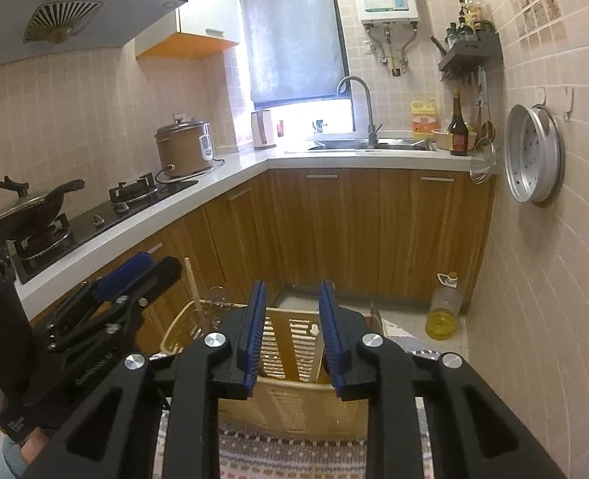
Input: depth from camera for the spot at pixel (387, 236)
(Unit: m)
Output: 1.160
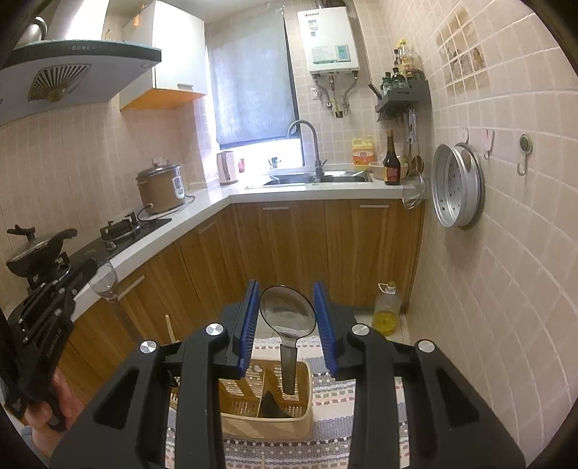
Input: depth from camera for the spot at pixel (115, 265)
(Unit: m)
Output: 0.544
